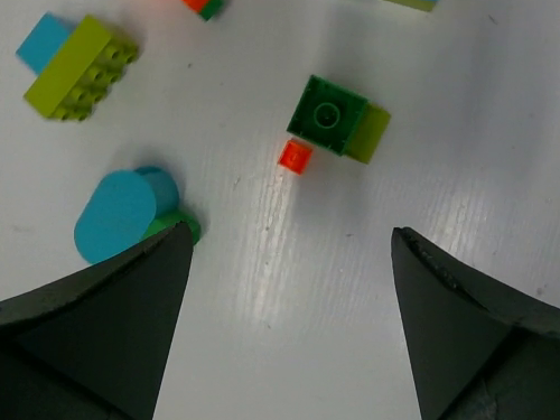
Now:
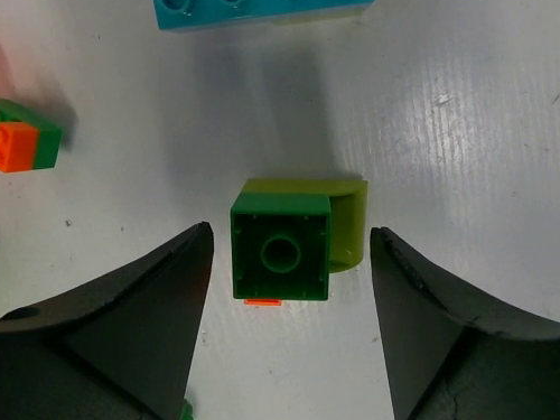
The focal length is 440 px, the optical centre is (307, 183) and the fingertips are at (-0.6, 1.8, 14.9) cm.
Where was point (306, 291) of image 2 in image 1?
[331, 145]
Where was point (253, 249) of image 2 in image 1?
[312, 104]
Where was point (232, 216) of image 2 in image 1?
[309, 76]
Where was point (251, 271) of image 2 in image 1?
[305, 117]
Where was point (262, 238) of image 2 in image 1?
[320, 100]
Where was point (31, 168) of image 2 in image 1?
[198, 13]
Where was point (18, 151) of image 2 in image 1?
out of view
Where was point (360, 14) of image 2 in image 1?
[430, 10]
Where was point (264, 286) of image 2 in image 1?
[308, 131]
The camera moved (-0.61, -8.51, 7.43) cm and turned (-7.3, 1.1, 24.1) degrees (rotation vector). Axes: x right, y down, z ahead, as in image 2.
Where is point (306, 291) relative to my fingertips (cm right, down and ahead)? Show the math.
Match in image 1: (331, 145)
Lens distortion: small
Without the rotation = (331, 145) rotated by (7.3, -1.1, -24.1) degrees = (293, 84)
Shift in y = 84 - 291 = -207 px
Pixels from centre = 84 - 183 = -99 px
Depth = (focal length · move down - pixels from centre · move ahead) / shift = (440 · (-8.51) - (-99) · 7.43) / (-207) = (-3744.4 - (-735.57)) / (-207) = -3008.83 / (-207) = 14.5 cm
Right of the camera = (x - centre x) · depth / focal length = (306 - 307) · 14.5 / 440 = 0.0 cm
Down from the camera = (y - centre y) · depth / focal length = (291 - 183) · 14.5 / 440 = 3.6 cm
From the fingertips = (right, down, depth) - fingertips = (0.0, 3.6, 14.5) - (-0.6, 1.8, 14.9) = (0.6, 1.8, -0.4) cm
Would closing now pinch that exact spot? yes
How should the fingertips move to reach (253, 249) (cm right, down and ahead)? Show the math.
Match in image 1: (312, 104)
Lens distortion: small
Without the rotation = (312, 104) rotated by (7.3, -1.1, -24.1) degrees = (258, 53)
Shift in y = 53 - 249 = -196 px
Pixels from centre = 53 - 183 = -130 px
Depth = (focal length · move down - pixels from centre · move ahead) / shift = (440 · (-8.51) - (-130) · 7.43) / (-196) = (-3744.4 - (-965.9)) / (-196) = -2778.5 / (-196) = 14.2 cm
Right of the camera = (x - centre x) · depth / focal length = (253 - 307) · 14.2 / 440 = -1.7 cm
Down from the camera = (y - centre y) · depth / focal length = (249 - 183) · 14.2 / 440 = 2.1 cm
From the fingertips = (right, down, depth) - fingertips = (-1.7, 2.1, 14.2) - (-0.6, 1.8, 14.9) = (-1.1, 0.3, -0.7) cm
Would closing now pinch that exact spot? yes
